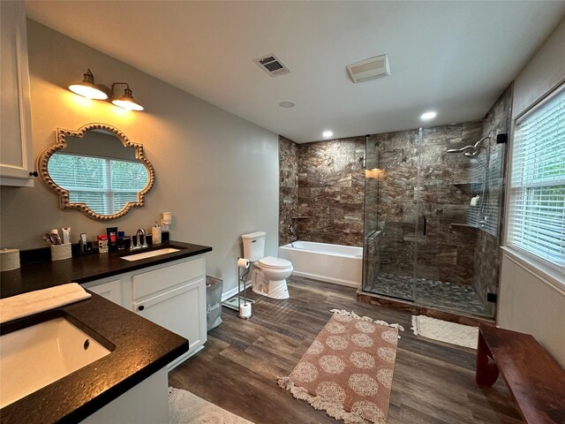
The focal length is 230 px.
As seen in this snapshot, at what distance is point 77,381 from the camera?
0.54 m

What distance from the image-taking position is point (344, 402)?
1577 mm

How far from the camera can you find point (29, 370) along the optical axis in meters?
0.78

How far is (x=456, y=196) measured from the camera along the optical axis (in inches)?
141

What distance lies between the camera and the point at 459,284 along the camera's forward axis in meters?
3.53

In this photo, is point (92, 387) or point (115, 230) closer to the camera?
point (92, 387)

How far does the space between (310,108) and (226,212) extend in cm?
169

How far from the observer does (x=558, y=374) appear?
1.25 metres

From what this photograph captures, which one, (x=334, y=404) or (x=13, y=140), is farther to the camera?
(x=334, y=404)

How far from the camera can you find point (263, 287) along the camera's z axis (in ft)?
10.8

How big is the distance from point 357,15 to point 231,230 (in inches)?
100

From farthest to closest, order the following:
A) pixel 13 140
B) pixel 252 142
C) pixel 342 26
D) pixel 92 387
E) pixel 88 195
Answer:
pixel 252 142, pixel 88 195, pixel 342 26, pixel 13 140, pixel 92 387

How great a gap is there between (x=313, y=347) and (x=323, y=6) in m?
2.57

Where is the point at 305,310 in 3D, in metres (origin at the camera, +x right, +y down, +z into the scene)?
(0.27, 1.20, 2.82)

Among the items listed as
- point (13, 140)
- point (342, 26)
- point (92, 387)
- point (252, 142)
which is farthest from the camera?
point (252, 142)

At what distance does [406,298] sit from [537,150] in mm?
2003

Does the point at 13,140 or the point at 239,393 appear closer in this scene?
the point at 13,140

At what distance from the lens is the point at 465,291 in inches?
130

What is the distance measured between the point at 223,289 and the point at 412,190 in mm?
3237

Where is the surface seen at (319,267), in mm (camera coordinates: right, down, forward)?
(609, 917, 3850)

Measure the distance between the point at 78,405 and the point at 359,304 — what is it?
3.01 m

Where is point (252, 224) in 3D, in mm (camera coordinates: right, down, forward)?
(-465, 195, 3533)

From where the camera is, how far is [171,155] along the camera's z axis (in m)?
2.36
